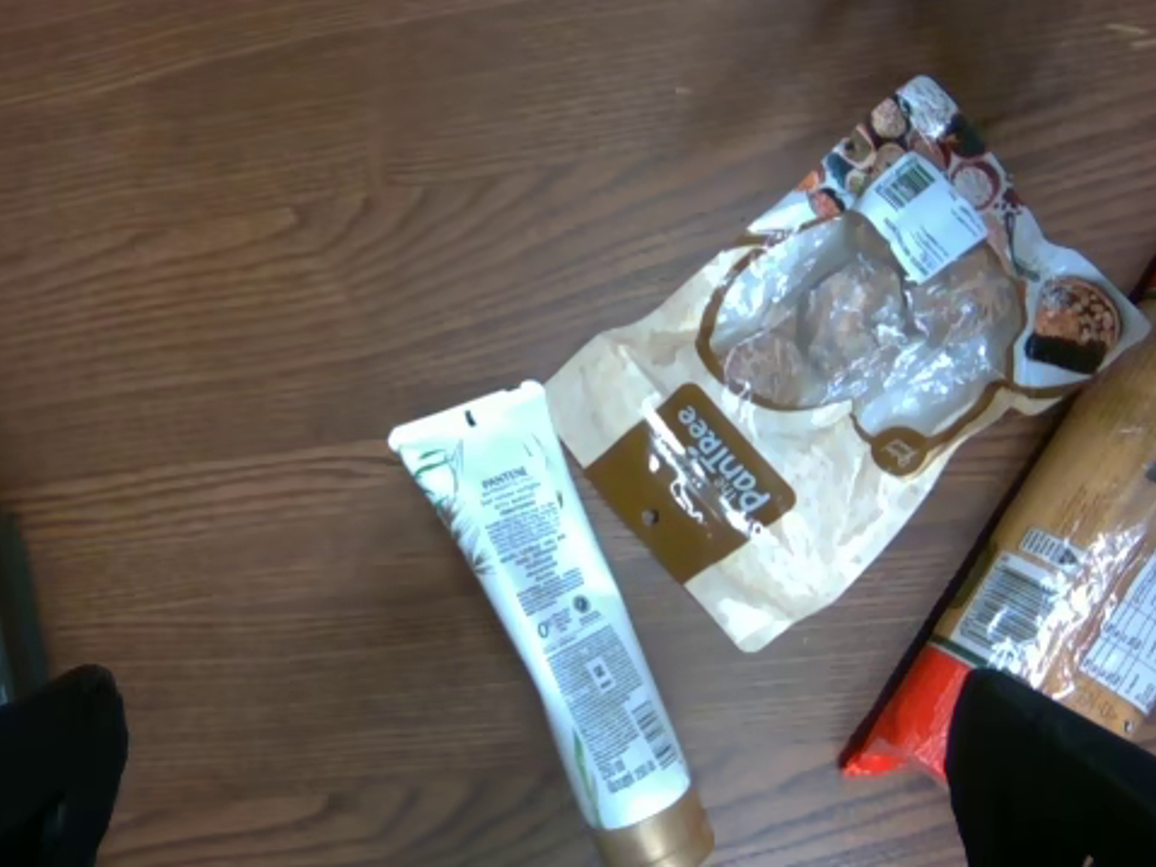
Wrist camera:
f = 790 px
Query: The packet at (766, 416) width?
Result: ~13.4 centimetres
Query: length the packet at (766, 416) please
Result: ~21.7 centimetres
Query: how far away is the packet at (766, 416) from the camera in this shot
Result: ~33.5 centimetres
